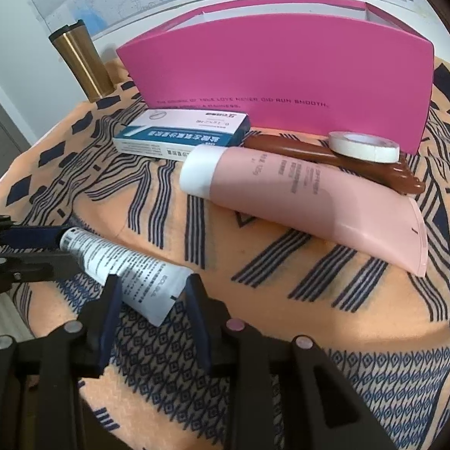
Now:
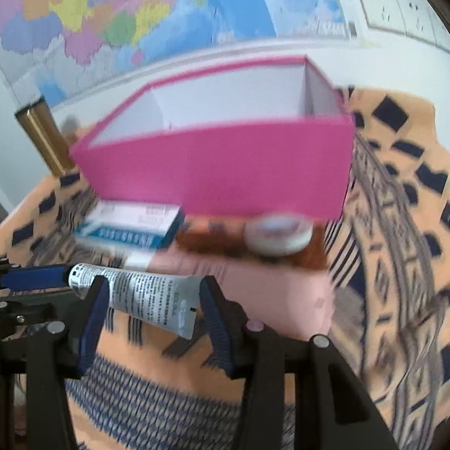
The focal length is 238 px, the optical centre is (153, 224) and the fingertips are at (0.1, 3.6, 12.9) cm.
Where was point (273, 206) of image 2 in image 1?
[351, 125]
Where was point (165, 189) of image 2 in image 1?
[228, 94]
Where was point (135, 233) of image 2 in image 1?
[195, 133]
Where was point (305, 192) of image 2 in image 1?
[388, 110]
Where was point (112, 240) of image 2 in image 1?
[166, 139]
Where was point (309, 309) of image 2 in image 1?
[403, 233]
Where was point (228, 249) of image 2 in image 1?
[305, 155]
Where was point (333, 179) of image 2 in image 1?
[413, 103]
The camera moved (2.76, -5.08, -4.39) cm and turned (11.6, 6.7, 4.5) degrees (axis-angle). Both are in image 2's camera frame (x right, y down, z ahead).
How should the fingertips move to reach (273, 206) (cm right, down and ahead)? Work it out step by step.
In image 1: (351, 125)
Lens distortion: too large to triangulate
Depth by eye ≈ 20.6 cm
Right of the camera ≈ 11.5 cm
Down from the camera ≈ -1.7 cm
Offset = (right, down, depth) - fingertips = (11.5, -1.7, 20.6) - (0.1, 3.6, 12.9) = (11.4, -5.3, 7.7) cm
Is that point where the fingertips would close? no
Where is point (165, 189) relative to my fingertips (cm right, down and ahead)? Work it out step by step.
In image 1: (228, 94)
Lens distortion: too large to triangulate
Depth by eye ≈ 25.4 cm
Right of the camera = (x - centre x) × depth / focal length = (165 - 153) × 25.4 / 238 = 1.3 cm
Down from the camera = (y - centre y) × depth / focal length = (189 - 224) × 25.4 / 238 = -3.7 cm
Offset = (right, down, depth) - fingertips = (1.3, -3.7, 25.4) - (0.1, 3.6, 12.9) = (1.2, -7.3, 12.5) cm
Is that point where the fingertips would close? no
